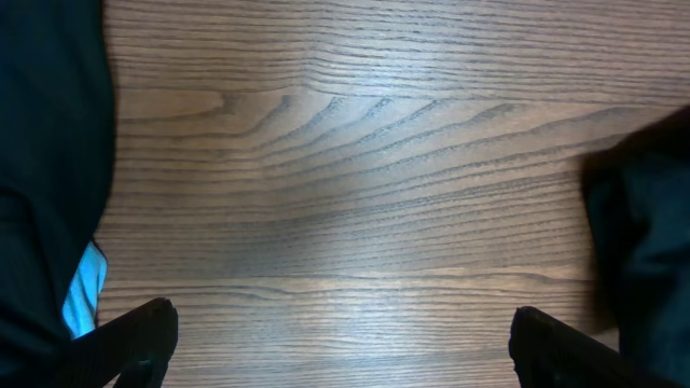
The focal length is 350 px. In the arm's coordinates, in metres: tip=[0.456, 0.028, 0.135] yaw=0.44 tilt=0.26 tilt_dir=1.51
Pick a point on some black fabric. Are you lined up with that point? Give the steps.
Black fabric: at (56, 89)
Going straight down, the gripper lands at: (318, 197)
Error right in the image ≈ -0.140 m
Error up in the image ≈ 0.065 m
Image right, in the arm's axes = (cos(yaw), sin(yaw)) = (cos(0.44), sin(0.44)) = (0.905, 0.426)
Image up, in the arm's axes = (-sin(yaw), cos(yaw)) = (-0.426, 0.905)
Move = error right * image right + error up * image up = -0.140 * (0.905, 0.426) + 0.065 * (-0.426, 0.905) = (-0.154, -0.001) m
Target = tip + move = (0.456, 0.028) + (-0.154, -0.001) = (0.302, 0.027) m
Distance to move = sqrt((-0.154)^2 + (-0.001)^2) = 0.154 m
Lined up (within 0.02 m)? 0.154 >= 0.02, so no
